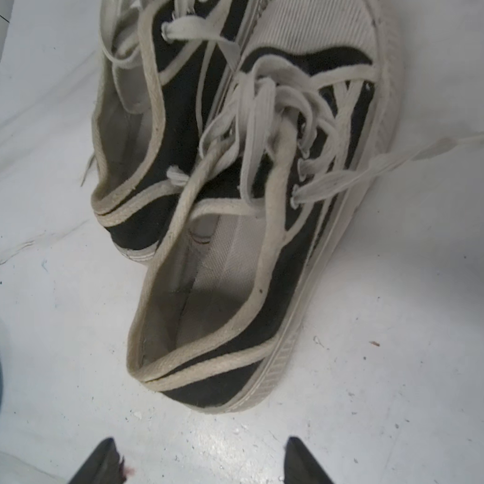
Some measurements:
What lateral correction lines the TCP up with the shoe near (171, 45)?
Answer:
Left 0.7 inches
The shoe near (171, 45): does the gripper go up or down in its camera picture to point straight at it?
A) up
B) down
Answer:
A
What would it take, sideways and vertically, for the arm to point at the sneaker near (297, 136)?
A) right 1.8 inches, then down 3.1 inches
B) left 1.8 inches, then up 3.1 inches
C) right 1.8 inches, then up 3.1 inches
D) left 1.8 inches, then down 3.1 inches
Answer:
C
How far is it, along the gripper's heading, from the fingertips to the shoe near (171, 45)?
A) 13.1 inches
B) 5.8 inches
C) 8.7 inches
Answer:
B
